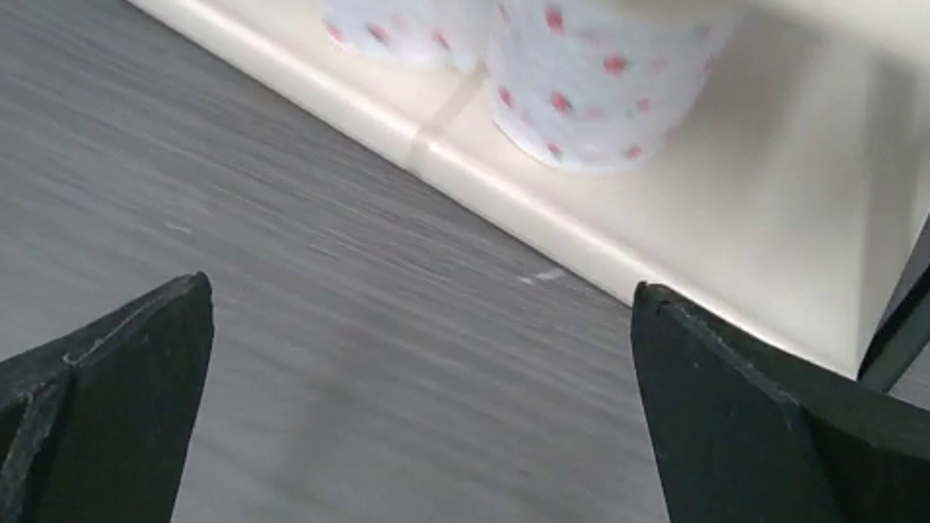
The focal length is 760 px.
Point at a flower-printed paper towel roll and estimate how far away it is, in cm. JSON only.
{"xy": [609, 37], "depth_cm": 29.5}
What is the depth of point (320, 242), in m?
0.394
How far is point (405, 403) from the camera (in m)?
0.354
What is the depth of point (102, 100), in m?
0.438
